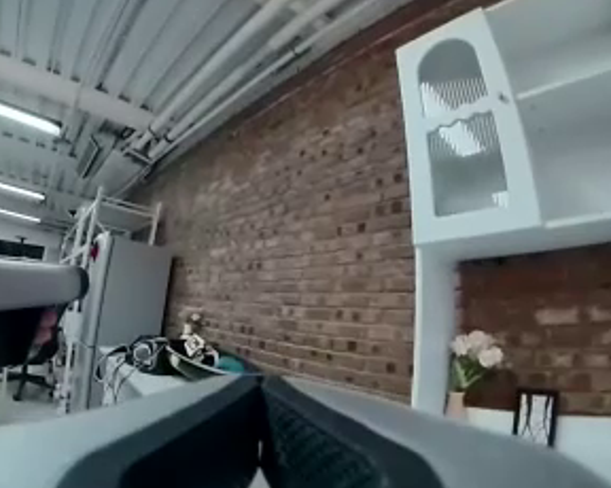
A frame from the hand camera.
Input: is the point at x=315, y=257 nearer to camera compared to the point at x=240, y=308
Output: Yes.
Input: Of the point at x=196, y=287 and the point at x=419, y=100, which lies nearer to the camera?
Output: The point at x=419, y=100.
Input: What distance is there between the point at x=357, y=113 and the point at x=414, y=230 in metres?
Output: 0.92 meters.
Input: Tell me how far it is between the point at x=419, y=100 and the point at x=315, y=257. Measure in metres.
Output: 0.87 meters.
